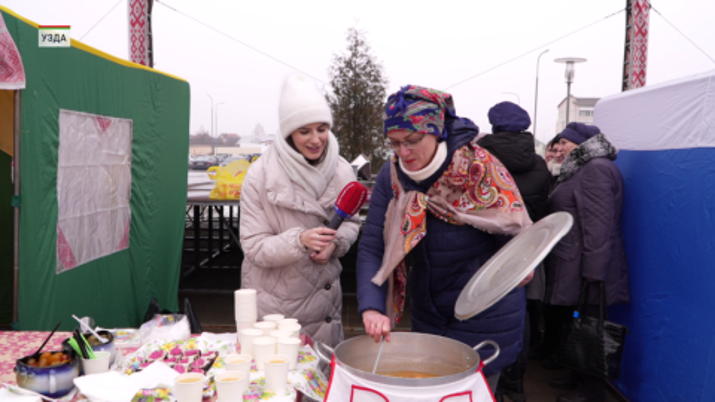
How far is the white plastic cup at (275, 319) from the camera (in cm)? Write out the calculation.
Opposite edges: (265, 315), (282, 320)
Actual span: about 6.6 cm
Span in pixels = sqrt((282 - 265)^2 + (320 - 315)^2) = 18 px
Focal length: about 520 px
Depth = focal length * actual span / span in pixels = 520 * 6.6 / 18 = 190.7 cm
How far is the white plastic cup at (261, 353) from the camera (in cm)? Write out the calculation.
Opposite edges: (263, 336), (263, 369)
Actual span: about 11.0 cm
Span in pixels = 369 - 336 = 33 px
Depth = focal length * actual span / span in pixels = 520 * 11.0 / 33 = 173.3 cm
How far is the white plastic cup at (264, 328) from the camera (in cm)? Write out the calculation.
Opposite edges: (253, 326), (276, 326)
Actual span: about 8.2 cm
Span in pixels = 276 - 253 = 23 px
Depth = focal length * actual span / span in pixels = 520 * 8.2 / 23 = 185.4 cm
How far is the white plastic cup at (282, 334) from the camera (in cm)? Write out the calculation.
Opposite edges: (270, 336), (291, 330)
Actual span: about 7.4 cm
Span in pixels = sqrt((291 - 270)^2 + (336 - 330)^2) = 22 px
Depth = focal length * actual span / span in pixels = 520 * 7.4 / 22 = 174.9 cm
